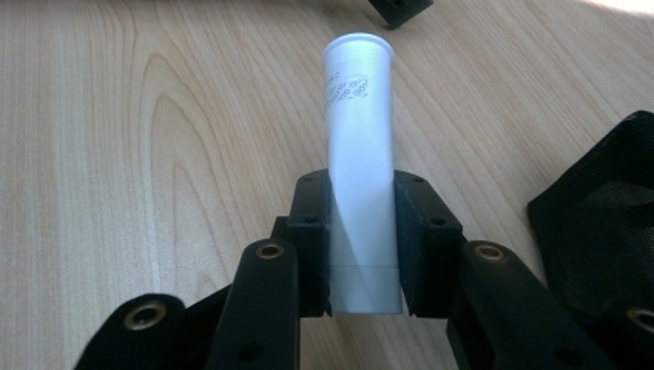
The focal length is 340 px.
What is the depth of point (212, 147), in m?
0.146
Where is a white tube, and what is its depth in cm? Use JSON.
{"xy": [358, 164], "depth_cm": 10.0}
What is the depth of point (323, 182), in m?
0.098
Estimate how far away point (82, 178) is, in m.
0.135
